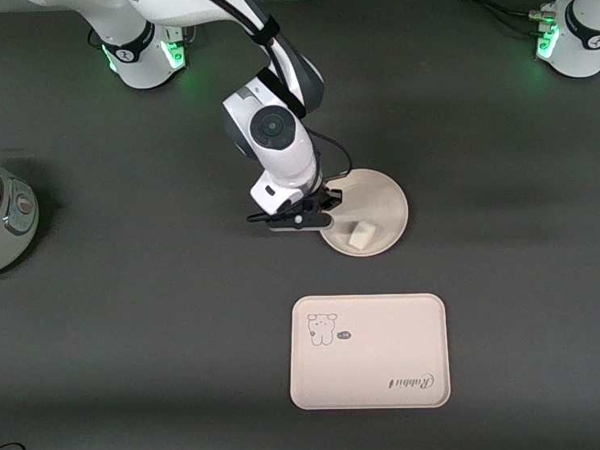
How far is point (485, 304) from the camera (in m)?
1.049
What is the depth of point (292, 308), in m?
1.062
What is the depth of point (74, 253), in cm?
112.8
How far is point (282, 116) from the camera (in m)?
0.761
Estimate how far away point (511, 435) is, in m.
0.963
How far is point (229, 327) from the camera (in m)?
1.058
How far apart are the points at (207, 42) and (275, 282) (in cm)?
65.1
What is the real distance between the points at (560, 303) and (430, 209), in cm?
32.3
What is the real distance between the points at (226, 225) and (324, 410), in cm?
44.1
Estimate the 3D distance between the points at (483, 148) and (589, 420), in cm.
59.3
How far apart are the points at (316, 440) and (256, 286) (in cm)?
32.5
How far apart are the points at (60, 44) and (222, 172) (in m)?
0.579
